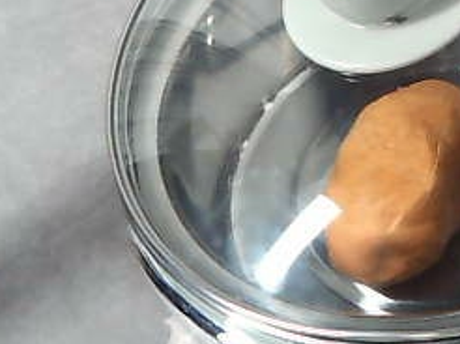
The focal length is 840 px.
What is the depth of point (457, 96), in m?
0.347
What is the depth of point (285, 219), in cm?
41.0
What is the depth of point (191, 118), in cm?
39.0
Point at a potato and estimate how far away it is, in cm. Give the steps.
Position in the image: (412, 165)
Edges: (356, 279), (453, 85)
Apparent span = sqrt((453 - 356)**2 + (279 - 85)**2) = 217 px
Actual span ~ 8.9 cm
Distance from the camera = focal length * actual span / apparent span = 840 * 8.9 / 217 = 34.5 cm
